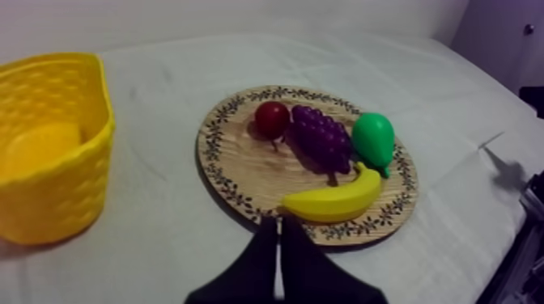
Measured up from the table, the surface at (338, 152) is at 4.2 cm.
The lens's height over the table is 28.6 cm.
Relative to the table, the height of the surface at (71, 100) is 4.1 cm.
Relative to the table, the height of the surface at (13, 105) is 5.7 cm.
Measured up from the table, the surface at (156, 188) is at 0.0 cm.
